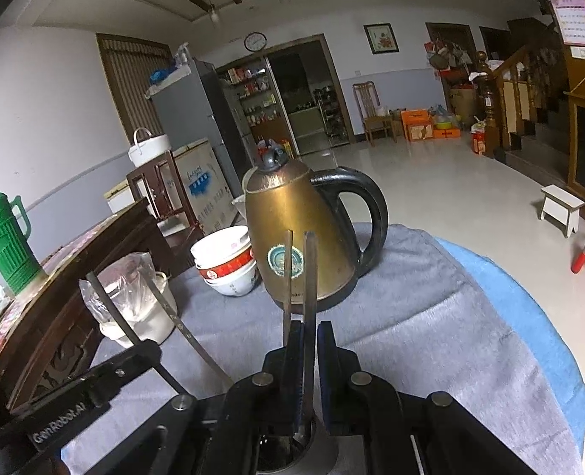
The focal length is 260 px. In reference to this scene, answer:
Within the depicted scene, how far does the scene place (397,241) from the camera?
47.3 cm

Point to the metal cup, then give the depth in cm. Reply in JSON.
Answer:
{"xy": [303, 465], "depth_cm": 13.6}

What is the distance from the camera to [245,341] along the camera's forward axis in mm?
377

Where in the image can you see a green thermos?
(3, 240)

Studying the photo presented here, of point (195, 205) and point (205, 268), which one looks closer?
point (205, 268)

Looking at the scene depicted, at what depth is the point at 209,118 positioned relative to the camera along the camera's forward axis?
241.0 centimetres

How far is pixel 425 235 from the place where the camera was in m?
0.46

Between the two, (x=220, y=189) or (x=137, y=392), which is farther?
(x=220, y=189)

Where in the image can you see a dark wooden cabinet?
(73,282)

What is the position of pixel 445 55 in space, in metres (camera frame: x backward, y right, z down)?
(-3.118, 2.555, -3.234)

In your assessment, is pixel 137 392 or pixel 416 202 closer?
pixel 137 392

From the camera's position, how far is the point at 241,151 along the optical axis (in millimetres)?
3050

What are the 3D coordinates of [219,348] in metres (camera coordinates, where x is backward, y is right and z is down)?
(-0.379, -0.119, 0.175)

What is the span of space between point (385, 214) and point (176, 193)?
4.757 ft

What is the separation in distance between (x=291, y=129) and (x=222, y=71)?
161.5cm

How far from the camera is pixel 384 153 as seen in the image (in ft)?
10.39

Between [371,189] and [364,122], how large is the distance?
161.94 inches

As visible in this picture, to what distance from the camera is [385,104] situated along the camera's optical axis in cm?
372.8

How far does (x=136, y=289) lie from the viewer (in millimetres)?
393

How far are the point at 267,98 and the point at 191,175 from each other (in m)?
2.83
